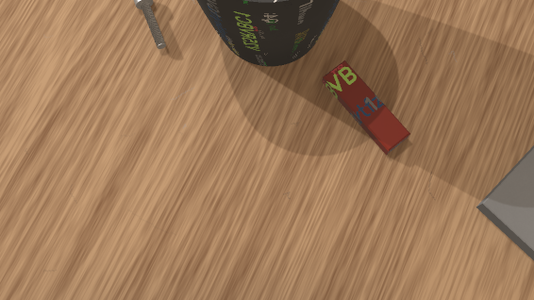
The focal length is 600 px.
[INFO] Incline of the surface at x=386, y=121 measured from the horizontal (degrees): 0 deg
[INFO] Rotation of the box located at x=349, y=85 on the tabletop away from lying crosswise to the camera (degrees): 52 deg
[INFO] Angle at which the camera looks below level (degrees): 74 deg
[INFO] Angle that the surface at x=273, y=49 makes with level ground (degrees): 81 deg
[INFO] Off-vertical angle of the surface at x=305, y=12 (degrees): 5 deg
